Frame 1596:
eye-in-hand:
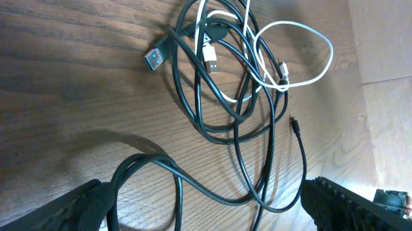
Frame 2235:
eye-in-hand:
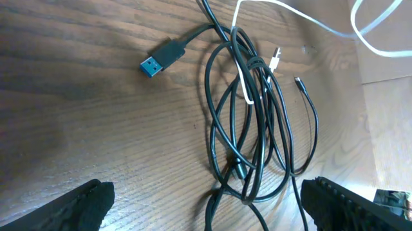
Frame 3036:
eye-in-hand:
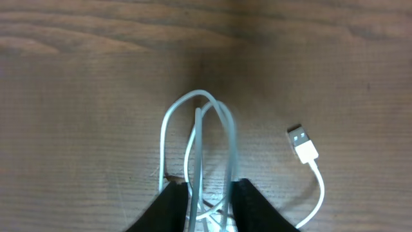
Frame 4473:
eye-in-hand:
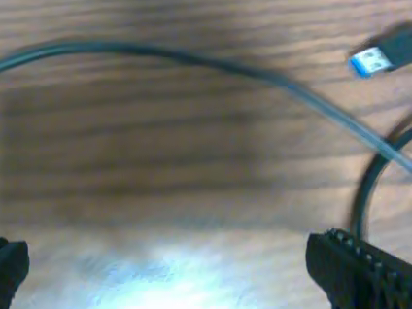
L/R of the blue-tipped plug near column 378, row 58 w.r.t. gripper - right
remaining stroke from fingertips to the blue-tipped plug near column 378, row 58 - 7.5 cm
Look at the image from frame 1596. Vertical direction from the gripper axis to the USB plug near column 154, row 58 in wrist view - up
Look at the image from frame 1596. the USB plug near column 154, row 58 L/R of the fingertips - left
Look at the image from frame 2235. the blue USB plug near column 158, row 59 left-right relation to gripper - left
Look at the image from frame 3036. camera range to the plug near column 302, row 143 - 16.9 cm
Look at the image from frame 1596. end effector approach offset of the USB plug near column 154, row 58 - 9.5 cm
